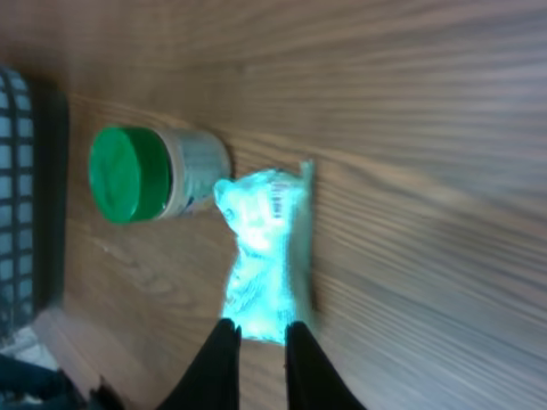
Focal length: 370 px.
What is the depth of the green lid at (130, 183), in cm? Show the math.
Real span ≈ 6.0 cm
Edge pixels: (130, 128), (130, 221)
Span in pixels = 221 − 128 = 93 px
Depth = focal length × real span / span in pixels = 370 × 6.0 / 93 = 23.9 cm
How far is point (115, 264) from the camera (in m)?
0.427
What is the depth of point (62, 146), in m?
0.467
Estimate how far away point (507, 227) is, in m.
0.181
